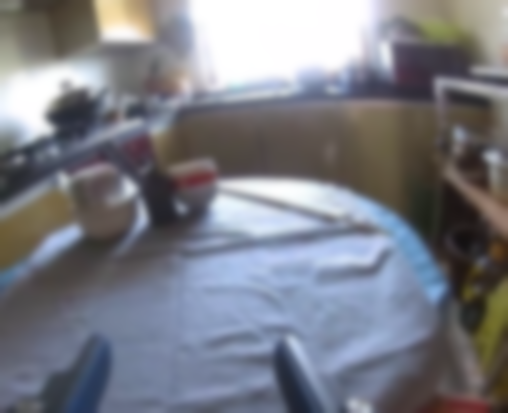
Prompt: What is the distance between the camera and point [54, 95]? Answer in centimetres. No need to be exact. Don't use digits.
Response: One hundred fifty-four centimetres

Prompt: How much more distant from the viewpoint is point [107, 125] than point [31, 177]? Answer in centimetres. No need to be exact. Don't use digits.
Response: Seventy-five centimetres

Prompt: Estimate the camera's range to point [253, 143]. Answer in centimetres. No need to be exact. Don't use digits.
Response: One hundred seventy-eight centimetres

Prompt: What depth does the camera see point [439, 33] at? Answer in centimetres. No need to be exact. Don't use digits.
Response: One hundred forty-nine centimetres

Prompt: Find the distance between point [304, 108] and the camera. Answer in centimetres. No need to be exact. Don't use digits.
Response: One hundred sixty-seven centimetres

